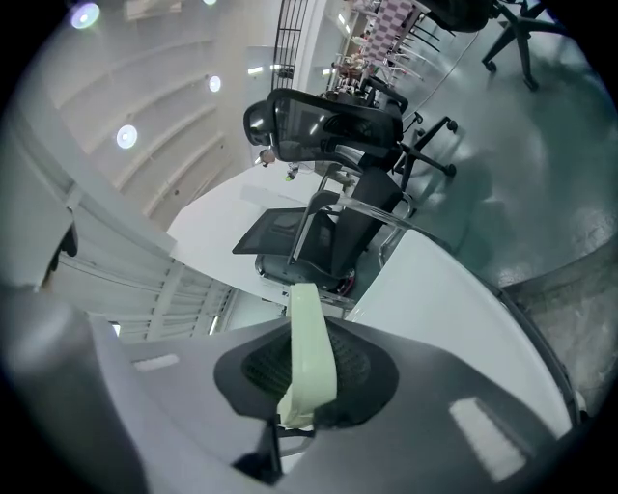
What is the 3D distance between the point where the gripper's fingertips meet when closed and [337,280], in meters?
1.361

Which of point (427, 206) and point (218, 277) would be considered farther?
point (218, 277)

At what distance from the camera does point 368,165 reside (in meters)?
0.715

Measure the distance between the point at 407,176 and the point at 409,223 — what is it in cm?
63.2

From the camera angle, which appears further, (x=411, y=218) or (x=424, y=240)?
(x=411, y=218)

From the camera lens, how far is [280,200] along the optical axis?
2.225 metres

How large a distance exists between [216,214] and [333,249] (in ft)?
8.623

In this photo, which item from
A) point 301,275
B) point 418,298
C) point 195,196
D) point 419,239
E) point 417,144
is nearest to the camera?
point 418,298

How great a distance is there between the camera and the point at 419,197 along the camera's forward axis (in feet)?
2.604

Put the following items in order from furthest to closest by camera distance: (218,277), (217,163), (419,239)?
(217,163)
(218,277)
(419,239)

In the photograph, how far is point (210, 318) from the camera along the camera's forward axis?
133.29 inches

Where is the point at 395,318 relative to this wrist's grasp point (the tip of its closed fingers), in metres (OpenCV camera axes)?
(0.121, 0.049, 0.064)

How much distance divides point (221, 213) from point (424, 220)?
300.1 centimetres

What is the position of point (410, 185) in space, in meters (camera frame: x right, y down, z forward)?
(0.741, -0.440, 0.921)

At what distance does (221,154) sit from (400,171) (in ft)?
24.277

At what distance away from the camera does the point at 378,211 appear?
1.314ft

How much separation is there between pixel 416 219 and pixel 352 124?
2.139 ft

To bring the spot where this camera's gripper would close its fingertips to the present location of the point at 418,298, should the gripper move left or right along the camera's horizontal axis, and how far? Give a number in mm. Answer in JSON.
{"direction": "right", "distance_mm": 137}

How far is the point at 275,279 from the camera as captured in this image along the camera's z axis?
1.741m

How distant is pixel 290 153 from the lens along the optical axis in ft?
2.604

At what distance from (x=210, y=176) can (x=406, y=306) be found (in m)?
7.622

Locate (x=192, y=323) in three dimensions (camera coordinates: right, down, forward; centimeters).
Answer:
(-293.2, 195.6, 273.9)

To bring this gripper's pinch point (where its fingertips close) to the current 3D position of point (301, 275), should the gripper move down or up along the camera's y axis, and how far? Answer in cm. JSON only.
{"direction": "down", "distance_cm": 25.8}

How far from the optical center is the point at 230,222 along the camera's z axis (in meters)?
2.384

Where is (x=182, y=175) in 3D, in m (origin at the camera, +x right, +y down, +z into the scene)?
(-4.643, -2.517, 3.948)

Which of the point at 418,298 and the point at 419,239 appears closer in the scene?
the point at 418,298

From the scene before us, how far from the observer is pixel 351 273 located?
1.366 m
